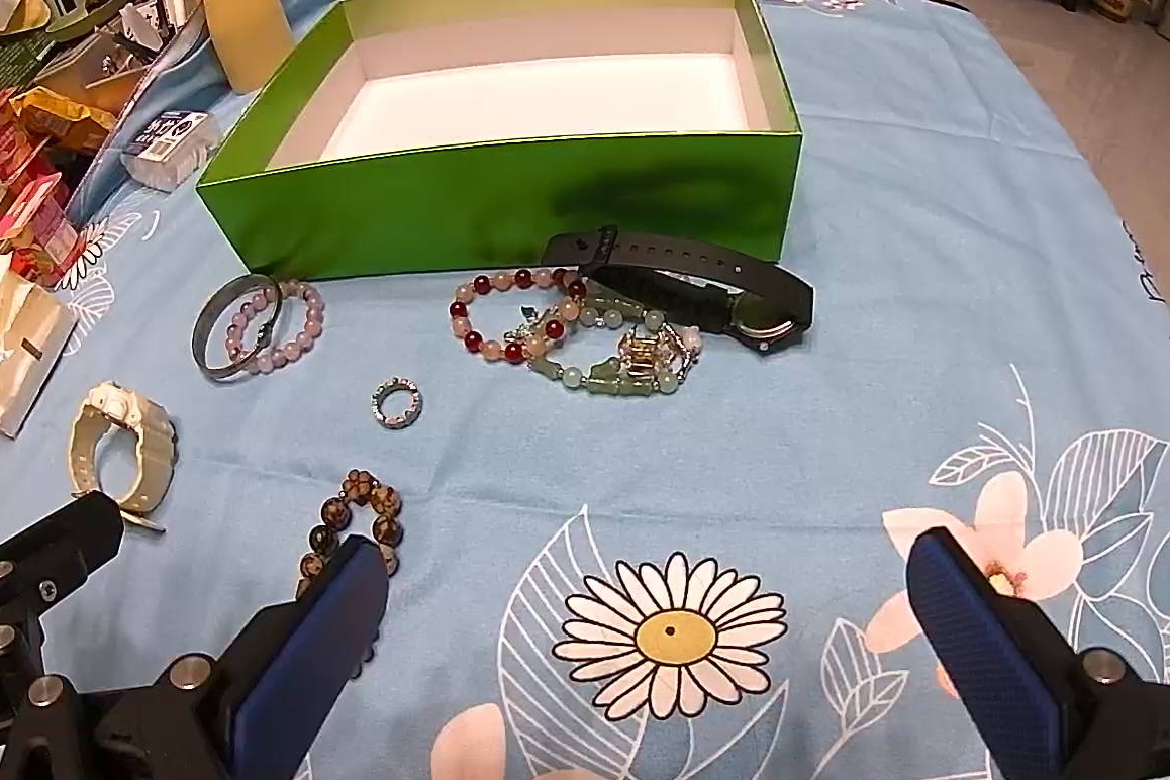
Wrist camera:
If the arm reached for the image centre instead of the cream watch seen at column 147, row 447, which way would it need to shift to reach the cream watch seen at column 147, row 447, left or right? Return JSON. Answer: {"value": "left"}
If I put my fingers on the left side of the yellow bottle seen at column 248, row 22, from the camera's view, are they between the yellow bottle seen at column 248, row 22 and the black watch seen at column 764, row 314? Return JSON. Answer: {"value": "no"}
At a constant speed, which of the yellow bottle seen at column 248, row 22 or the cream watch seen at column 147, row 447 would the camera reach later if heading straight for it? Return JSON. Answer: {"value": "the yellow bottle"}
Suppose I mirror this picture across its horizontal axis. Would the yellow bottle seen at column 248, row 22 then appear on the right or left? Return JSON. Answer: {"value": "left"}
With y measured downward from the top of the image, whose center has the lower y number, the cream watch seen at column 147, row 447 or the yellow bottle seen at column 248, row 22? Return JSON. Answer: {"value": "the yellow bottle"}
